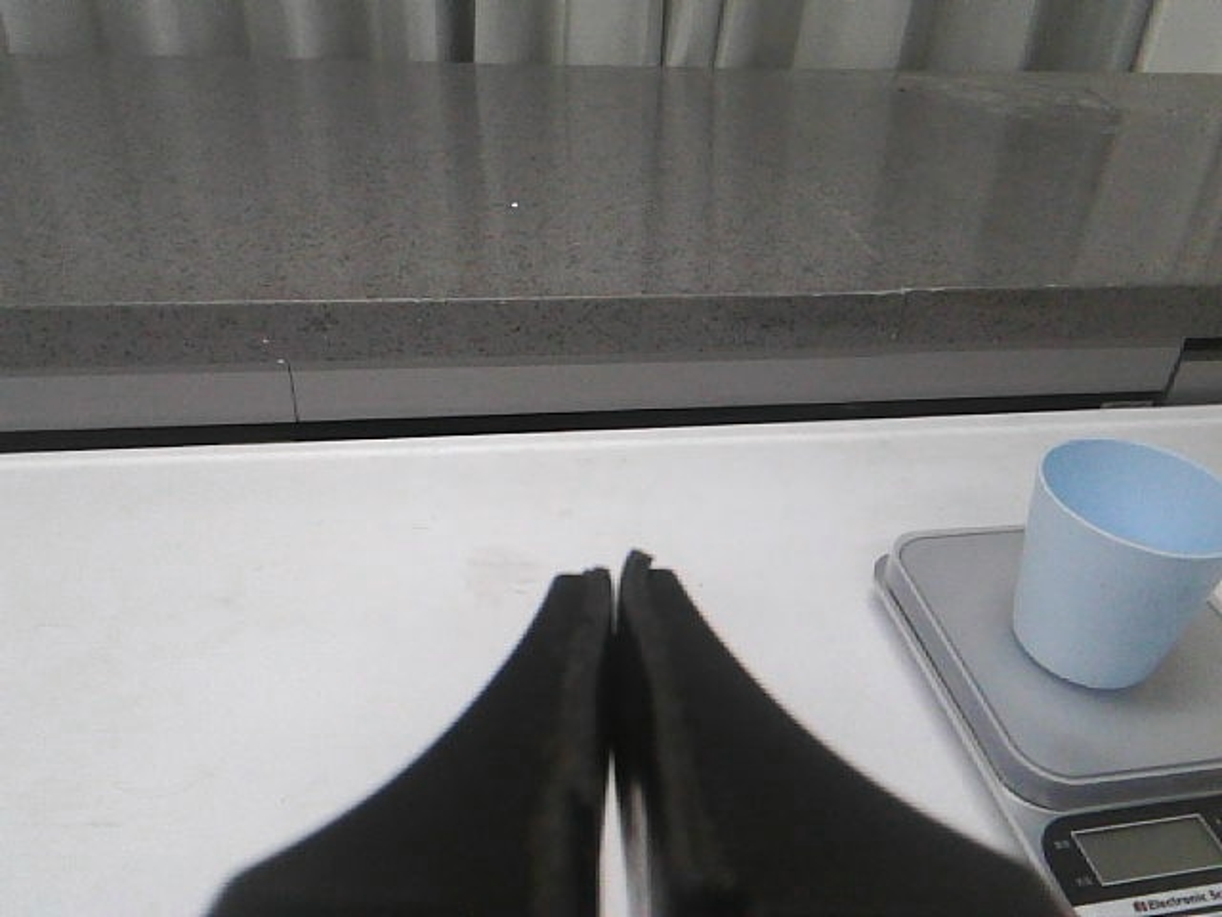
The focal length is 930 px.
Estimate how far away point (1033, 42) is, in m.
1.159
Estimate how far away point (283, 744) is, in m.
0.392
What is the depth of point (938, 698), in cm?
40.9
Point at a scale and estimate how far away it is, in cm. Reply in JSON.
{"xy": [1104, 778], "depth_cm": 35.5}
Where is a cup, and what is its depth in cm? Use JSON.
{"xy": [1121, 543], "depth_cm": 33.9}
